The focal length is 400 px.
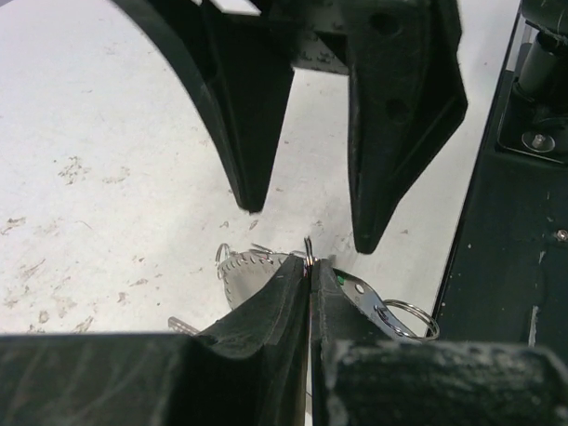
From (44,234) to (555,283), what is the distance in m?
0.412

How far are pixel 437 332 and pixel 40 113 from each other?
1.509 feet

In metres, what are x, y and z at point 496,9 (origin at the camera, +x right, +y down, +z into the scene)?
(0.293, -0.280, 0.528)

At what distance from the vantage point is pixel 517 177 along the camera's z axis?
0.343m

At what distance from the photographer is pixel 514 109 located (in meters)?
0.389

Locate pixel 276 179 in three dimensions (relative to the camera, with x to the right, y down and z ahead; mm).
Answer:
(-6, -30, 370)

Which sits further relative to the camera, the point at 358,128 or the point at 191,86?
the point at 191,86

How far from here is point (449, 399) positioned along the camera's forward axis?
28 millimetres

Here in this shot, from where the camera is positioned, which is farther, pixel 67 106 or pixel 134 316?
pixel 67 106

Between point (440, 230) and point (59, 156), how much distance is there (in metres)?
0.368

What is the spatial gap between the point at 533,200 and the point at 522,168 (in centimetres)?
3.7

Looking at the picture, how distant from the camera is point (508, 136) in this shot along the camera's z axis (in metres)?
0.368

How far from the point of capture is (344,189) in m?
0.356

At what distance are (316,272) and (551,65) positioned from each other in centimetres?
36.5

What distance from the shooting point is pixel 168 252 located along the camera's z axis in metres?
0.333

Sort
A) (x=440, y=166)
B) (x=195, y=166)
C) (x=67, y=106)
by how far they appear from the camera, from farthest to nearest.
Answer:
(x=67, y=106) > (x=195, y=166) > (x=440, y=166)

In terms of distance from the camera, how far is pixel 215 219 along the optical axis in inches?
13.71

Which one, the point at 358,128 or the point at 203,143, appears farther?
the point at 203,143

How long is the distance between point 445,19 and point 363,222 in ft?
0.269

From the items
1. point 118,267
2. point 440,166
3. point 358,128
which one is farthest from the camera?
point 440,166

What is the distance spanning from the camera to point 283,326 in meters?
0.084

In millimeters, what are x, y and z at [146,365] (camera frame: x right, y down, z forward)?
(-11, 12, 32)

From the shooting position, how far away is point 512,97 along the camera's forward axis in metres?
0.397
